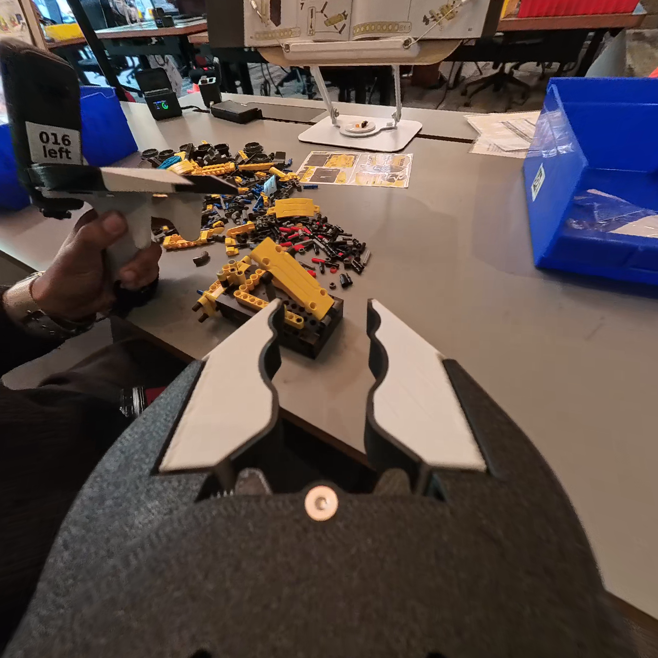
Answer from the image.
Relative to the camera, the printed sheet at <356, 169> is deeper than pixel <578, 246> by 22.4 cm.
Pixel <277, 62> appears at a camera distance of 47.0 cm.
A string stretched from pixel <550, 345> to pixel <577, 461> would measure 9.5 cm.
